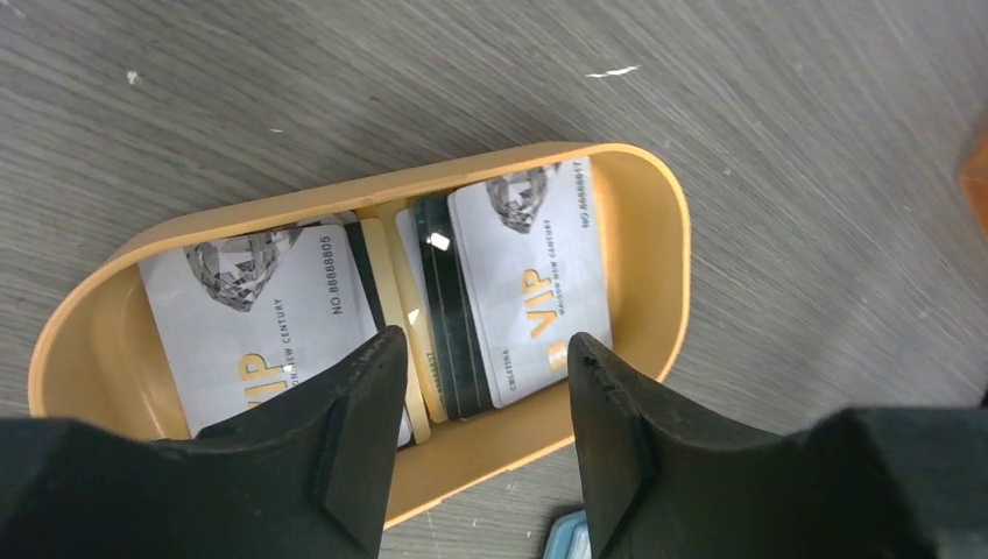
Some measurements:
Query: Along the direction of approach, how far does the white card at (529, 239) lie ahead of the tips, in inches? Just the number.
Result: 1.7
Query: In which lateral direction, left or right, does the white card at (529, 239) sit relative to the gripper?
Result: right
